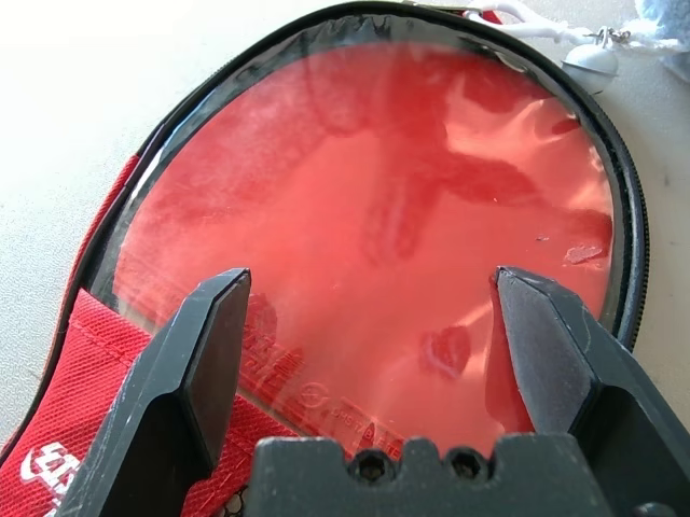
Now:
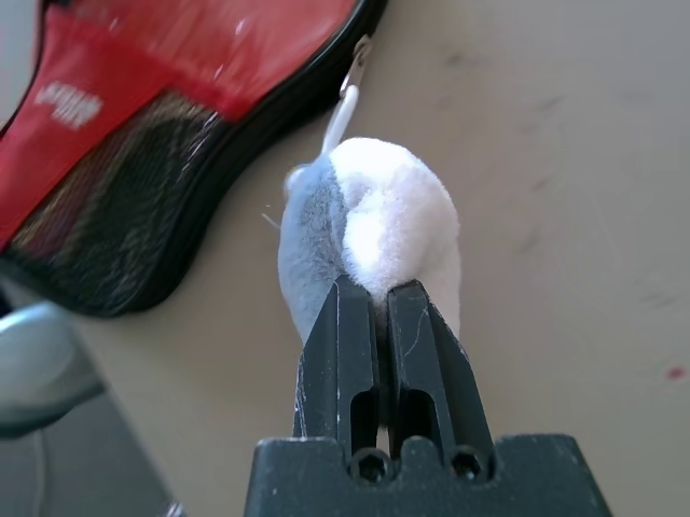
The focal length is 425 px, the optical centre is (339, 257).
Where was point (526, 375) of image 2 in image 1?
out of view
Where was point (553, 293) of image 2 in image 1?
out of view
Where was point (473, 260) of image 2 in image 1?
out of view
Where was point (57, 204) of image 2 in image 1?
out of view
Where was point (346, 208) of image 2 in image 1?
out of view
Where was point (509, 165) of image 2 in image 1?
out of view
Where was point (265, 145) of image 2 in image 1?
out of view
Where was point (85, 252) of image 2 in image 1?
out of view
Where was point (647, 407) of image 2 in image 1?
out of view
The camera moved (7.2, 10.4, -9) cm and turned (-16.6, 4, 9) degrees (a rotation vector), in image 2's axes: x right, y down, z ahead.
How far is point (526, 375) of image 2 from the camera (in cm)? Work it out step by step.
In image 1: out of view, so can't triangulate
Depth by eye ≈ 18.6 cm
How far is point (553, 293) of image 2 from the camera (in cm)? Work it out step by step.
In image 1: out of view, so can't triangulate
Depth by eye ≈ 18.8 cm
